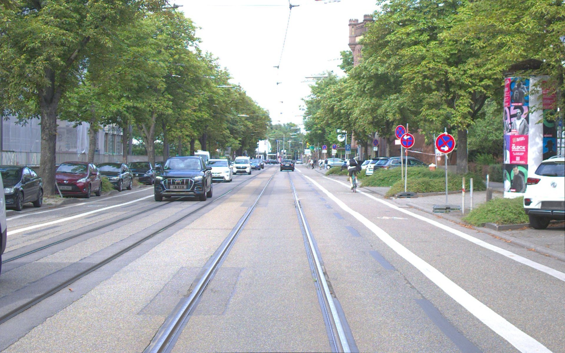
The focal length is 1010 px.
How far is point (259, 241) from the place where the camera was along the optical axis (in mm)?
18433

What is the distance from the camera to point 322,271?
13.6 metres

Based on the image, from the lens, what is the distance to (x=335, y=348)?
808 cm

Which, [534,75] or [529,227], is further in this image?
[534,75]

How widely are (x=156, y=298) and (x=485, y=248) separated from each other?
857 cm

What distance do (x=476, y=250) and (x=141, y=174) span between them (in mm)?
44837

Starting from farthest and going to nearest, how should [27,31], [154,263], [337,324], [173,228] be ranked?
[27,31], [173,228], [154,263], [337,324]

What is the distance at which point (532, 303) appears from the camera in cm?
1107

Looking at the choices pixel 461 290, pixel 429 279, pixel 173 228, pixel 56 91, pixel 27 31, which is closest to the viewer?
pixel 461 290

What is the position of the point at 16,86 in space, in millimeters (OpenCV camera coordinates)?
(-8717, -2820, 33259)

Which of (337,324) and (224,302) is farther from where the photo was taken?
(224,302)

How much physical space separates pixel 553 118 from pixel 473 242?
10.7 meters

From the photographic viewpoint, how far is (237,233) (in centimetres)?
2018

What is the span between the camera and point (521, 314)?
10.2 m

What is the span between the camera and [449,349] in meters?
8.17

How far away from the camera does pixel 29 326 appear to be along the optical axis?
29.6 feet

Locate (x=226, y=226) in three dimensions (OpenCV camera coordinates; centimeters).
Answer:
(-122, 118, 2266)

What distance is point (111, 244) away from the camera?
57.7 ft

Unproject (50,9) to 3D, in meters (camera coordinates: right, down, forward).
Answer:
(-8.59, -6.05, 37.59)

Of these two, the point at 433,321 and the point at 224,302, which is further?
the point at 224,302

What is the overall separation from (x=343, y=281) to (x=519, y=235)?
906 centimetres

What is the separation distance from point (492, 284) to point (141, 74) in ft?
122

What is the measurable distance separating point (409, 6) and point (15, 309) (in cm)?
3681
